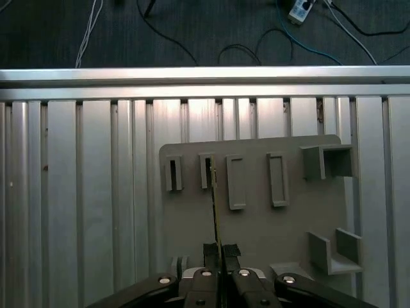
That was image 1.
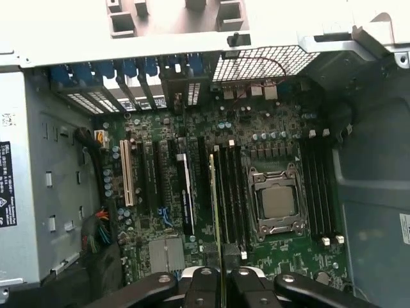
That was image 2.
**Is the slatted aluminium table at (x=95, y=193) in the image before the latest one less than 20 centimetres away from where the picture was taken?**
no

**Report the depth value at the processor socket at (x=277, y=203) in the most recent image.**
The camera is 34.8 centimetres from the processor socket at (x=277, y=203) in the most recent image.

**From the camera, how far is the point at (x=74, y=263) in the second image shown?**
23.4 centimetres from the camera.

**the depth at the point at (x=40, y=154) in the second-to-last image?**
Approximately 28.7 centimetres.

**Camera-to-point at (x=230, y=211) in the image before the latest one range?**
It's about 28.1 centimetres away.

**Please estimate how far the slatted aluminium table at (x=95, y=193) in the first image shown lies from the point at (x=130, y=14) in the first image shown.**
I'd say 112.0 centimetres.

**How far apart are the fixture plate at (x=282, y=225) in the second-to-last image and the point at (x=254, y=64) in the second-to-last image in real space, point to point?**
Just about 101.4 centimetres.

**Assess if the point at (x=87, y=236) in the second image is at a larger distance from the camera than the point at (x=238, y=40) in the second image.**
yes

